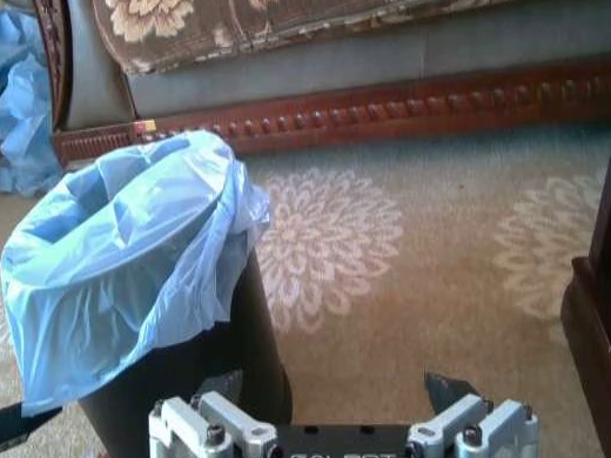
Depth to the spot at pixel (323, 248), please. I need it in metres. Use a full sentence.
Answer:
Looking through the camera, the spot at pixel (323, 248) is about 0.736 meters away.
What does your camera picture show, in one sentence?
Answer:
It shows a dark bin with a blue plastic liner on a flower-patterned carpet, in front of furniture with carved wooden trim, with my gripper at the bottom edge.
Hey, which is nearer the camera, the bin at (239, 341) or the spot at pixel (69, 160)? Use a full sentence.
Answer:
In this photo, of the bin at (239, 341) and the spot at pixel (69, 160), the one closer to the camera is the bin at (239, 341).
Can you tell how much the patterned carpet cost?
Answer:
No, I can't tell its price.
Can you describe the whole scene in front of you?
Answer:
A dark bin lined with a light blue plastic bag stands on a beige carpet with pale flower patterns. Behind it is a piece of furniture with carved dark reddish wood trim and brown floral fabric, and more blue plastic is at the left edge. My gripper's jaws are visible at the bottom of the view.
